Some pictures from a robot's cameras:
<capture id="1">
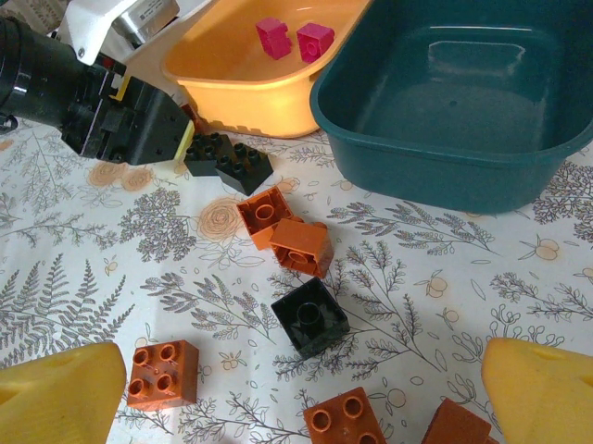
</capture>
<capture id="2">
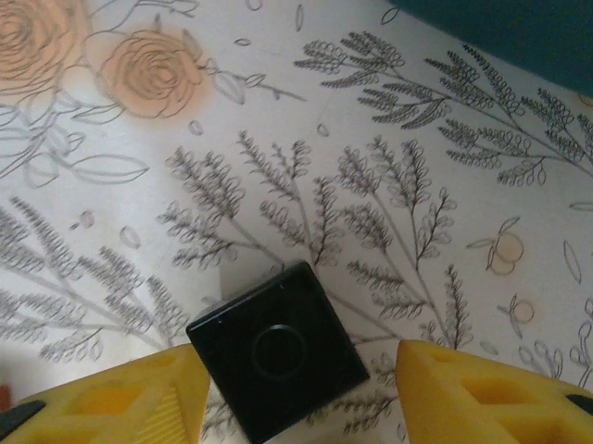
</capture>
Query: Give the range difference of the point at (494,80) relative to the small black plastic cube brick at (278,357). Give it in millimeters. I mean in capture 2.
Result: 32
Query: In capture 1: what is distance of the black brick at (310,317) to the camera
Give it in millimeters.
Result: 200
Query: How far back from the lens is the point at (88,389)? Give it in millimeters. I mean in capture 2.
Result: 67
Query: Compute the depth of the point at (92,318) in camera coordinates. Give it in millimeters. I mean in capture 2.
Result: 101
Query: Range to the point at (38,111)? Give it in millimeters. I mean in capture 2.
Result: 103
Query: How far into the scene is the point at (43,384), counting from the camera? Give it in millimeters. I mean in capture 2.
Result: 99
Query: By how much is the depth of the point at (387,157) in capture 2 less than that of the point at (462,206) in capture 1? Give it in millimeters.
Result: 117
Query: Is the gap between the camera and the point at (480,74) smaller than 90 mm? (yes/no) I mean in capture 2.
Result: no
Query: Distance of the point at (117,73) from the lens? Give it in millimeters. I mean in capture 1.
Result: 239
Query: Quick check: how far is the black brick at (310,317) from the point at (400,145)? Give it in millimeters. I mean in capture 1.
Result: 106
